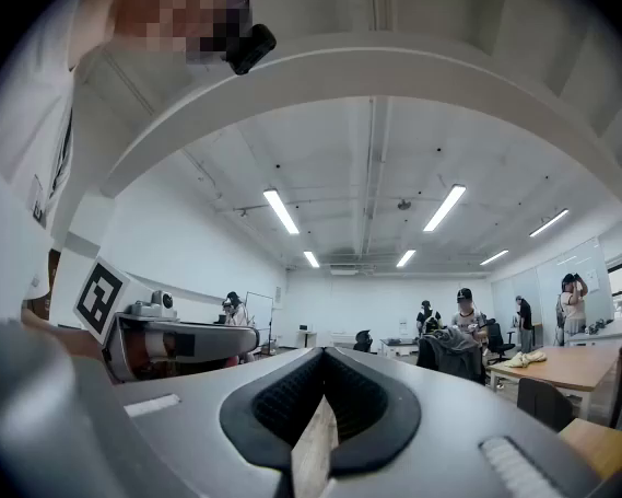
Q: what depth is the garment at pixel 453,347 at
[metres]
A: Looks like 0.539 m.
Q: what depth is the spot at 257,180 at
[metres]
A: Looks like 2.759 m.
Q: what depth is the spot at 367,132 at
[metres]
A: Looks like 1.823 m.
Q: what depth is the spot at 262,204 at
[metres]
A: Looks like 3.358 m.
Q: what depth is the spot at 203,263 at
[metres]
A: Looks like 2.854 m.
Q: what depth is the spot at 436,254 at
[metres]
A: Looks like 5.160 m.
